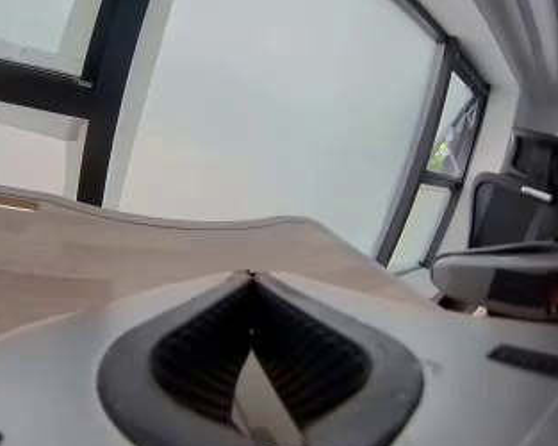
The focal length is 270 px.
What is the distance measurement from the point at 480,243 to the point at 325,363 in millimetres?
1088

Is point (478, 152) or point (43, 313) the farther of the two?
point (478, 152)

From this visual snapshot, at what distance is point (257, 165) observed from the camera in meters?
1.020

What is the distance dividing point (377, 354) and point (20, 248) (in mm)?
398

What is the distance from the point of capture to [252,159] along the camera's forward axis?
3.265 feet

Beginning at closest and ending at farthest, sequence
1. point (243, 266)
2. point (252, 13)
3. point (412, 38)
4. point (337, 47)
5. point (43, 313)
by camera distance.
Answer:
1. point (43, 313)
2. point (243, 266)
3. point (252, 13)
4. point (337, 47)
5. point (412, 38)

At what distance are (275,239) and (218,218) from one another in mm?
531

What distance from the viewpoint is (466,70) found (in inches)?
59.71

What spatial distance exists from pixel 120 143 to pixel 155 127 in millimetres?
123

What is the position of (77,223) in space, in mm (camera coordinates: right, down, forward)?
(-310, 19, 362)

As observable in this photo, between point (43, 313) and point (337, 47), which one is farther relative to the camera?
point (337, 47)

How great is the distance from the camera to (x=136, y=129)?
71.6 centimetres

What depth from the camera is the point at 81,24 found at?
1.564 ft

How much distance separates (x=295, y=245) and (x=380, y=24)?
3.811ft

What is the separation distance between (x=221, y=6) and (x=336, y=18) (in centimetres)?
51.1

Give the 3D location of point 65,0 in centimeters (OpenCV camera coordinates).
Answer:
(-58.1, -56.0, 42.0)

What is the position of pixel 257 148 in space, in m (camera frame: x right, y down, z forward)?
(-0.079, -0.276, 0.985)

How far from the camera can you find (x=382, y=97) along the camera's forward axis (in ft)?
4.054

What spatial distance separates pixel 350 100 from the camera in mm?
1124

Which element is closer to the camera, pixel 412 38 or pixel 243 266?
pixel 243 266

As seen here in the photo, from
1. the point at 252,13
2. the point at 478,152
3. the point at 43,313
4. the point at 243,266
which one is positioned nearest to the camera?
the point at 43,313

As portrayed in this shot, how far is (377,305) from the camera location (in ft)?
0.266

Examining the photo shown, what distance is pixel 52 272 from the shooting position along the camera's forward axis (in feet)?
0.868
